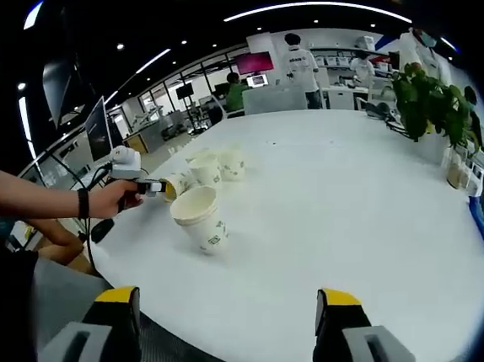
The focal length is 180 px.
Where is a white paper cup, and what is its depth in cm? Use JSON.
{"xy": [190, 207], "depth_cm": 26.7}
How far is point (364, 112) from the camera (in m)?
0.685
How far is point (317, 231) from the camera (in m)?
0.260
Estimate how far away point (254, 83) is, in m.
2.543
